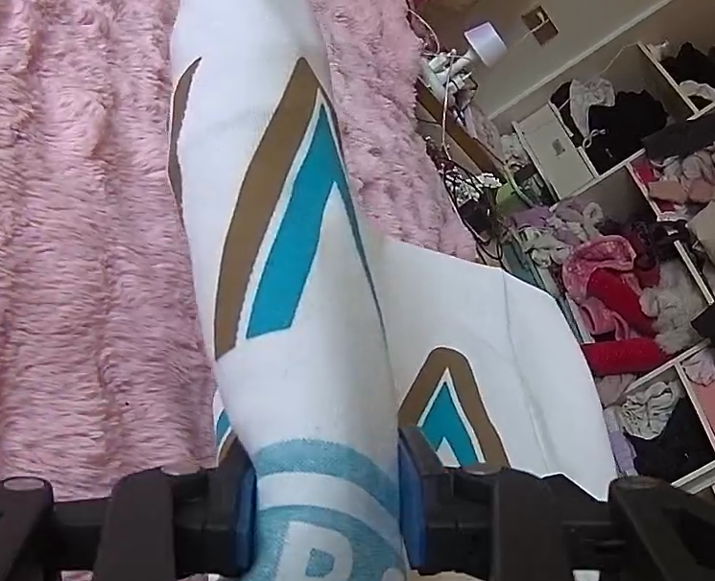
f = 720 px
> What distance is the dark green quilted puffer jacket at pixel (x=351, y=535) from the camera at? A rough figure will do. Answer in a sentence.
There isn't a dark green quilted puffer jacket in this view.
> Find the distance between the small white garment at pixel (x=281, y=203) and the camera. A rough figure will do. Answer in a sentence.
The range from the camera to the small white garment at pixel (x=281, y=203) is 13cm.
